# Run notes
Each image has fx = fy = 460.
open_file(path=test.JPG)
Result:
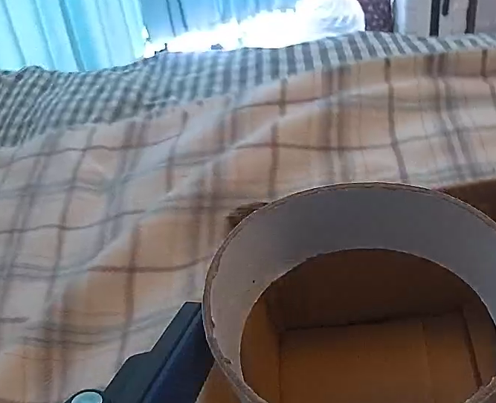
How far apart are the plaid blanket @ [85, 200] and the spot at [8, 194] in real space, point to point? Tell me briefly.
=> It's about 10.4 centimetres.
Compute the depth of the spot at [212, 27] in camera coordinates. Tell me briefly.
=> Maybe 224.5 centimetres.
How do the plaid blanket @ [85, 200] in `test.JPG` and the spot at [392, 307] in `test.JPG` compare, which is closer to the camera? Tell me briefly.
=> Looks like the spot at [392, 307] in `test.JPG`.
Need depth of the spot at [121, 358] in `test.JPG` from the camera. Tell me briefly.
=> Its depth is about 26.3 centimetres.
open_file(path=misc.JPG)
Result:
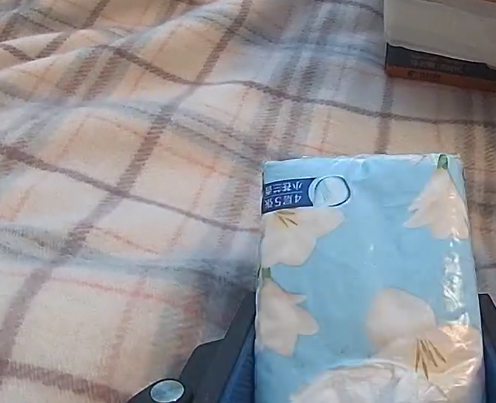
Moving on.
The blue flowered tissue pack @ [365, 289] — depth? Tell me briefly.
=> That's 9.6 centimetres.
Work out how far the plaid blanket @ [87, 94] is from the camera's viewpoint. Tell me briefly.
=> The plaid blanket @ [87, 94] sits about 21.6 centimetres away.
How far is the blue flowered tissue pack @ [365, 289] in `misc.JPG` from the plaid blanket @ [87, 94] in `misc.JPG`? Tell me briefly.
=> Estimated: 17.6 centimetres.
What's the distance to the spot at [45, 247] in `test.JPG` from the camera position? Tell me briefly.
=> Its depth is about 36.7 centimetres.
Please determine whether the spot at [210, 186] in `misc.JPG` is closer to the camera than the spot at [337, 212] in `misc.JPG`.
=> Nope.
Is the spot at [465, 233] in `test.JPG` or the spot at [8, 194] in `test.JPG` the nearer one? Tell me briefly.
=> I'd say the spot at [465, 233] in `test.JPG`.
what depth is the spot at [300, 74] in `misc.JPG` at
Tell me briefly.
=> Its depth is about 25.2 centimetres.
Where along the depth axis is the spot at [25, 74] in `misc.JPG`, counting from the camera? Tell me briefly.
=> About 20.9 centimetres.
